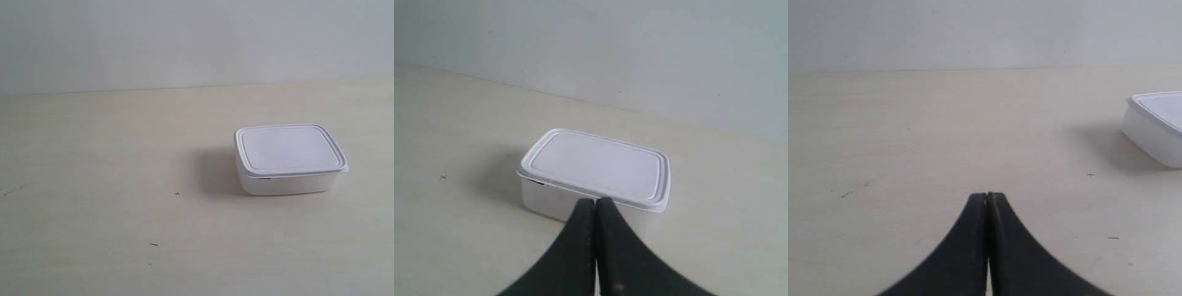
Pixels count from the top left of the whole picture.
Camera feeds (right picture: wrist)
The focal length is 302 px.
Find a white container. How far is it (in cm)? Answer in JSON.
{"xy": [1157, 126], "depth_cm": 45.5}
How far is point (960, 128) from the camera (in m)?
0.489
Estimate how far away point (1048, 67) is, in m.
0.755
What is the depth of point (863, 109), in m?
0.506
